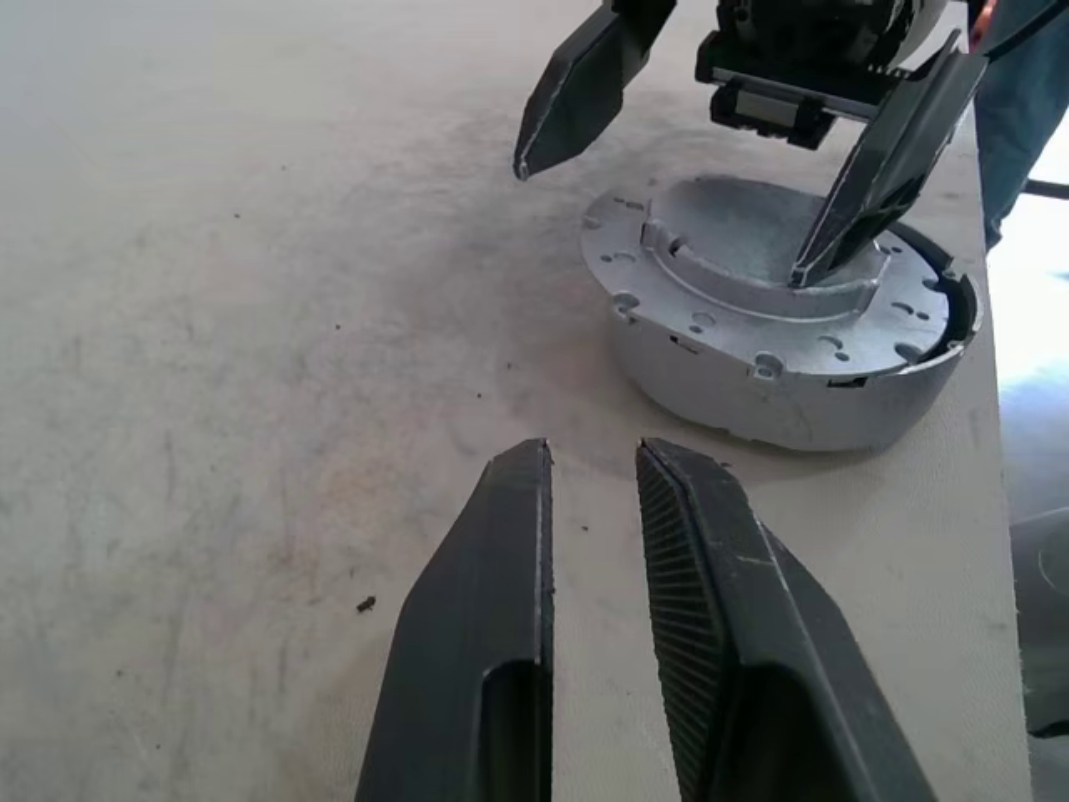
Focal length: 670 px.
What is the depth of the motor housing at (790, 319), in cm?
16.5
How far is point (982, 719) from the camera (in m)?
0.113
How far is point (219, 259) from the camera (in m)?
0.217
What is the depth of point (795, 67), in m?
0.185
